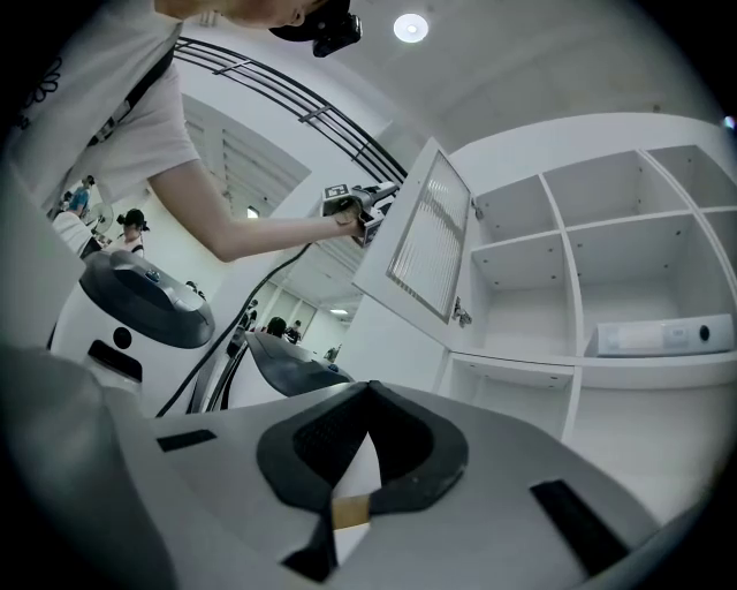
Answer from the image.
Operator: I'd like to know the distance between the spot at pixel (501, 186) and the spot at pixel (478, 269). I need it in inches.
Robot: 13.6
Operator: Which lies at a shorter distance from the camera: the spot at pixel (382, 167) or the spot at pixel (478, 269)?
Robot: spot at pixel (478, 269)
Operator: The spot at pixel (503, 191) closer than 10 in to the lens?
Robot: No
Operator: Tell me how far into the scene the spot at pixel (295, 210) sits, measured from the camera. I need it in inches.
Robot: 46.6
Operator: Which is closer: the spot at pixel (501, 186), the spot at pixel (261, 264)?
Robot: spot at pixel (501, 186)
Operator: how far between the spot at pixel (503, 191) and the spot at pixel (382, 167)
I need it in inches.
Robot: 81.1
